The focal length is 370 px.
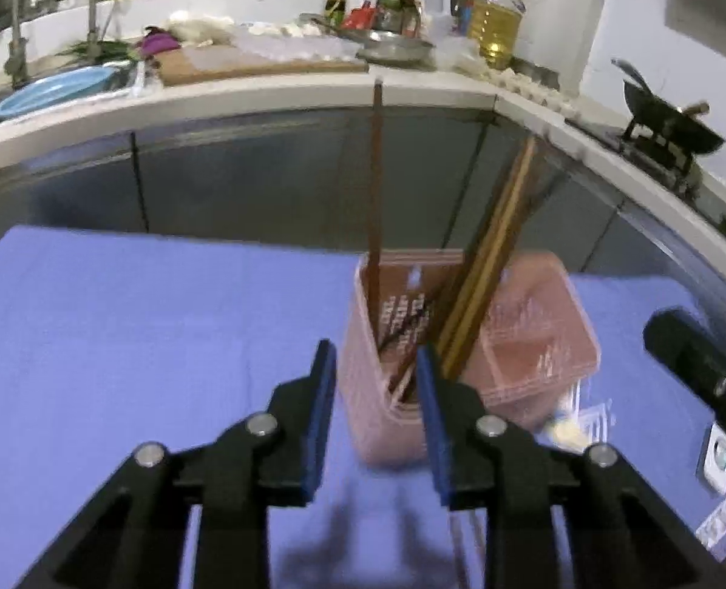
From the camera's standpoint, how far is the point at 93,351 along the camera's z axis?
0.864ft

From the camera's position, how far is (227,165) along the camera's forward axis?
1.812 ft

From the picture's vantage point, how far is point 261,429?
79 millimetres

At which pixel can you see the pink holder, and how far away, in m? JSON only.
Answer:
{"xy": [539, 346], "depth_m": 0.256}

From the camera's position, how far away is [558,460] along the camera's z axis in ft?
0.219

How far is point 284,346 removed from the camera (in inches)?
12.31

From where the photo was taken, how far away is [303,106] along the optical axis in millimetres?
546

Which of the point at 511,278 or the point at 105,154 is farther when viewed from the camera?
the point at 105,154

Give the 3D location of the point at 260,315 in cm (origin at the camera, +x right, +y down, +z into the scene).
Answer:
(-9.3, 1.9, 33.2)

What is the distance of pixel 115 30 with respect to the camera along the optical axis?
0.602m

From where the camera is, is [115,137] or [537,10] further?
[537,10]

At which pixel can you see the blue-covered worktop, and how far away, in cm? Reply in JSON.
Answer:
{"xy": [126, 321], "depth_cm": 29.4}

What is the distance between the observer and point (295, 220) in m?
0.707

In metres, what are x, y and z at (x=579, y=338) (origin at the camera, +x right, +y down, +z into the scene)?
(0.157, 0.035, 0.239)

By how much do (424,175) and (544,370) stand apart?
0.636 m

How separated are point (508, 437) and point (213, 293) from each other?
12.59 inches

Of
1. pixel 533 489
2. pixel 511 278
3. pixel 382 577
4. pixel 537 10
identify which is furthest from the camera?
pixel 537 10

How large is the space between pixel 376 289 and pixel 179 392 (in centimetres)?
17.6

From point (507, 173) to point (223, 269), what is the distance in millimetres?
282
